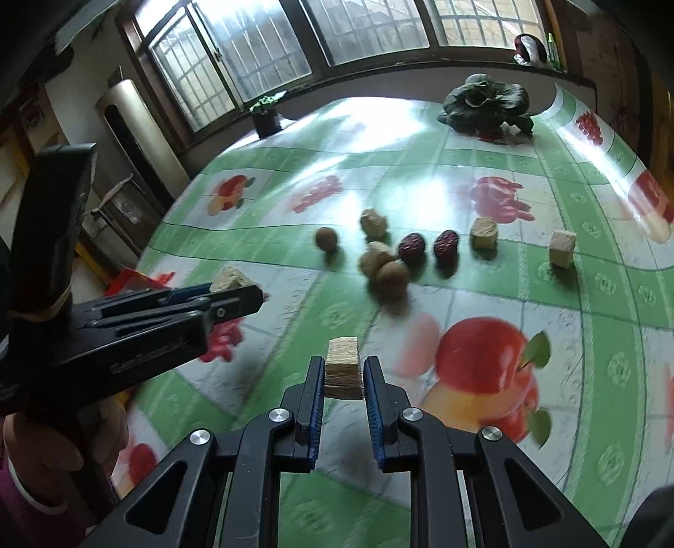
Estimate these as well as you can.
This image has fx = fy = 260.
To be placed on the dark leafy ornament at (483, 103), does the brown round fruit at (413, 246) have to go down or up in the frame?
up
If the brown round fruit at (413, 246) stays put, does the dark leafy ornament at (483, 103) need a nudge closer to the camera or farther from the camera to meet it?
closer
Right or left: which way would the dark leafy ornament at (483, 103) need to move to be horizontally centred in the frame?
left
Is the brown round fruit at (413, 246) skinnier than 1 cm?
no
